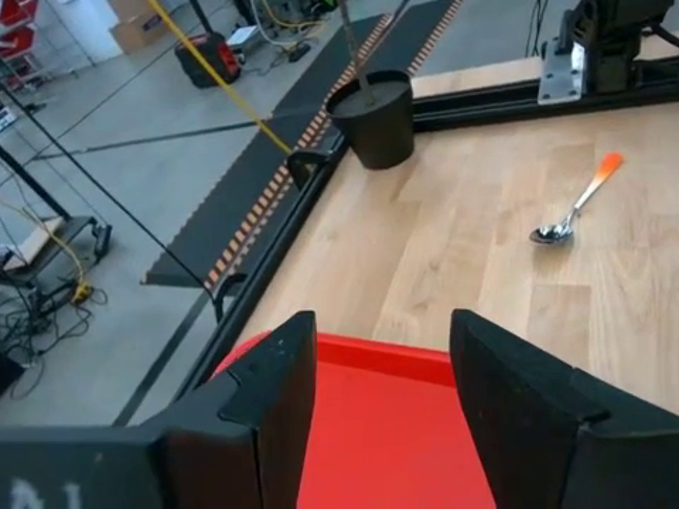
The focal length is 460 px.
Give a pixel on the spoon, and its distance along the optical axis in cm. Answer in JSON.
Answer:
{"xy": [572, 212], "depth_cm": 46.4}

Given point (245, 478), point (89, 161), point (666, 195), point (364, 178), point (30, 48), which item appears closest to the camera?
point (245, 478)

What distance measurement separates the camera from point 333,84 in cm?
316.2

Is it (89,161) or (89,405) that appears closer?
(89,405)

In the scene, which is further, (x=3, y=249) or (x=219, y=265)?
(x=3, y=249)

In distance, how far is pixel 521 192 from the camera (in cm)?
51.7

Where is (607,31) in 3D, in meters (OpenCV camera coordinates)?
(0.298, -0.248, 0.503)

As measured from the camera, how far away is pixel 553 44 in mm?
669

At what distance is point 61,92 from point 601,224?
660.8 centimetres

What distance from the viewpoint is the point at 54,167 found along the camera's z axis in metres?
3.91

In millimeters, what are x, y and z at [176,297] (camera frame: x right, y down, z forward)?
(-763, 201, 2136)

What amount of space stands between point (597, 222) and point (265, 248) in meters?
0.38

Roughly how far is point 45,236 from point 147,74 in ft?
10.51

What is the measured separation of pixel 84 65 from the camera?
234.21 inches

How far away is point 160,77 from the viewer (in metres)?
5.06

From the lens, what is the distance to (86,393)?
1.90 metres

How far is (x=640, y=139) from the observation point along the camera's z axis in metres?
0.51

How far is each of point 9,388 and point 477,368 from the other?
263.8cm
